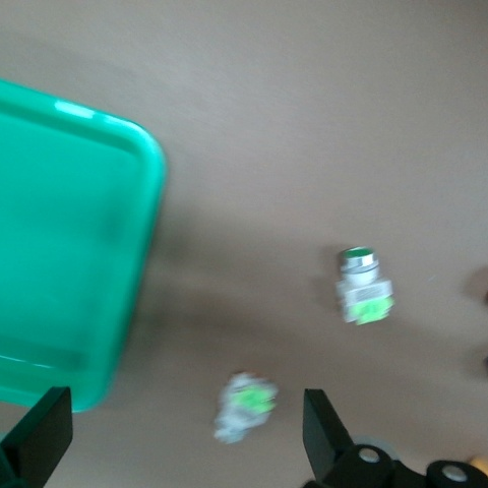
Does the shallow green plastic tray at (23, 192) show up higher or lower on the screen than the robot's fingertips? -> higher
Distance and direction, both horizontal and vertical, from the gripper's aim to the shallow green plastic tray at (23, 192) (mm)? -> left 154 millimetres; up 95 millimetres
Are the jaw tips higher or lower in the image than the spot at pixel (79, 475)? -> higher
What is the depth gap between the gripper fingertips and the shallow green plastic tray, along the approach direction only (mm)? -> 184 millimetres
